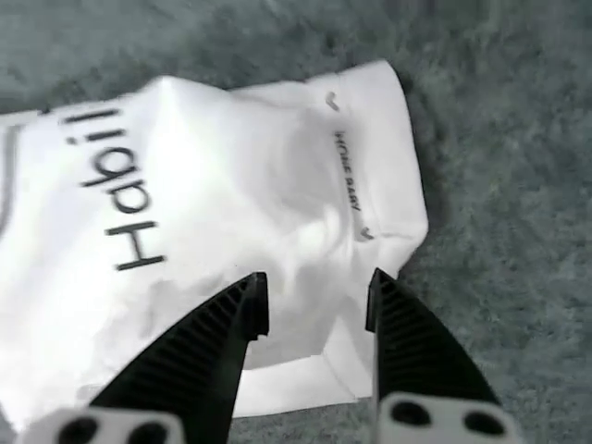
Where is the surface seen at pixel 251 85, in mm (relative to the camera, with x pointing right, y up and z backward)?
(-12, 47, -151)

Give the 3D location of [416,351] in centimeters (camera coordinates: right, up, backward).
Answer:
(3.0, -3.0, -9.4)

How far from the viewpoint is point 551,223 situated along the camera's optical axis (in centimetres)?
17.2

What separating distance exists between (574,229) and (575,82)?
0.060 meters

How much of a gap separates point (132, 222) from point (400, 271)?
0.111 m

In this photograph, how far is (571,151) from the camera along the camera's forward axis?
0.161 meters

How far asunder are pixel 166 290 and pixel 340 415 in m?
0.108

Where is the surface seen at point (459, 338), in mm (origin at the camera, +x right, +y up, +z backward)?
(79, -55, -192)

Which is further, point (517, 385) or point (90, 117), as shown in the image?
point (517, 385)

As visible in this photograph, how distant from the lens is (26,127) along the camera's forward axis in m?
0.155

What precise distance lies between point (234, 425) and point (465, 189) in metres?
0.156

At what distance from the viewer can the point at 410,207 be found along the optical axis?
16.4 centimetres

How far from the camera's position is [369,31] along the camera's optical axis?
144 mm

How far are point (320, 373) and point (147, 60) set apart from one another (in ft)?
0.496

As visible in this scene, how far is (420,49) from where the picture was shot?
0.481ft

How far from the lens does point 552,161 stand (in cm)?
16.2

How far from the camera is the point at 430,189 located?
6.52 inches

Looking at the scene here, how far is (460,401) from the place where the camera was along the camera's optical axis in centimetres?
7.9

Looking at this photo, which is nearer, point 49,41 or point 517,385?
point 49,41

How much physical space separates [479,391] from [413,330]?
0.022 m

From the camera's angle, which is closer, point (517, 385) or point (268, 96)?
point (268, 96)
